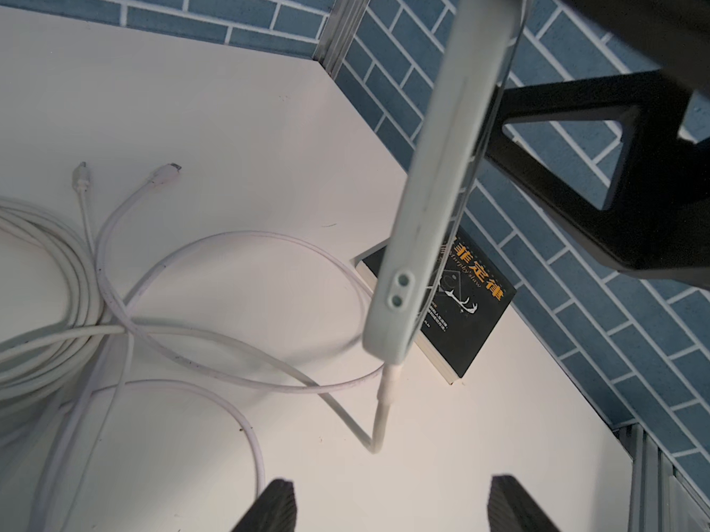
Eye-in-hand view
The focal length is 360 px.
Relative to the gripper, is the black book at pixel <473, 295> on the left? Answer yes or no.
No.
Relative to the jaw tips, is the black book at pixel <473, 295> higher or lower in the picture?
Higher.
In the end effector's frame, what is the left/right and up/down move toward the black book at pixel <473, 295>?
Right by 10cm; down by 12cm.
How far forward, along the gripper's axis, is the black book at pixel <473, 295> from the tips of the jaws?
31cm.
